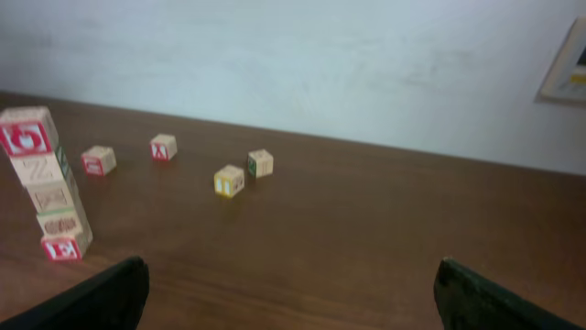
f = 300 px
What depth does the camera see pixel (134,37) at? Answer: 60.8 cm.
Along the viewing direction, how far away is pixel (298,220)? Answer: 39.1 cm.
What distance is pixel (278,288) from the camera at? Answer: 29.6 cm.
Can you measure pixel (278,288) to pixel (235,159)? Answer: 27.3 cm.
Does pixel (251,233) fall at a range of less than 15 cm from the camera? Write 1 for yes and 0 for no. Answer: 0
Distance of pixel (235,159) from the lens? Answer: 51.9 cm.
